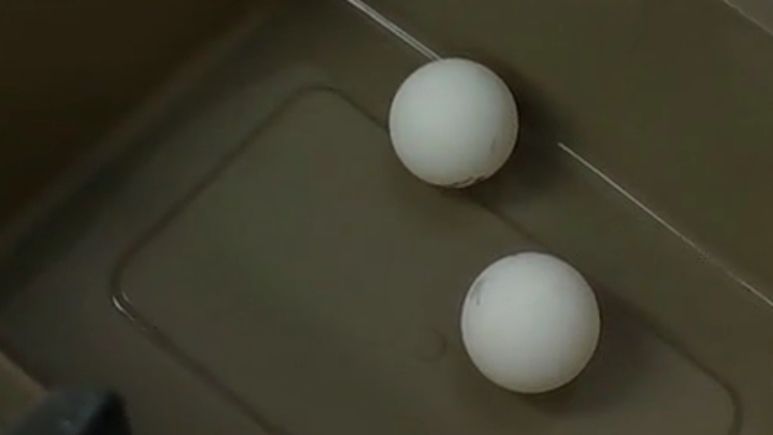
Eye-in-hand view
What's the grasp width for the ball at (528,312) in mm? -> 39 mm.
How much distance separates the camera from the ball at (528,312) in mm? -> 464 mm.
